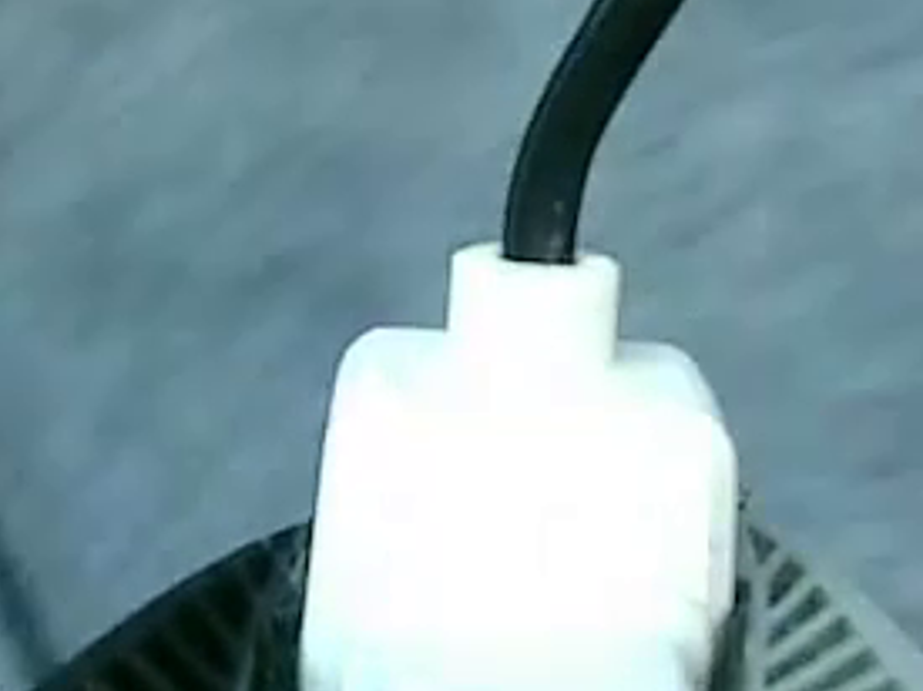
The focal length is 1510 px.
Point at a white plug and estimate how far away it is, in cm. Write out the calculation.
Location: (521, 545)
Opposite edges: (302, 641), (708, 662)
Apparent size = sqrt((708 - 302)^2 + (662 - 641)^2) = 407 px
True size: about 3.0 cm
Distance = focal length * true size / apparent size = 1510 * 3.0 / 407 = 11.1 cm
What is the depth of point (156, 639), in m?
0.11
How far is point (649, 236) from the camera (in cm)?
18.4
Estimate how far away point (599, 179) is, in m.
0.18
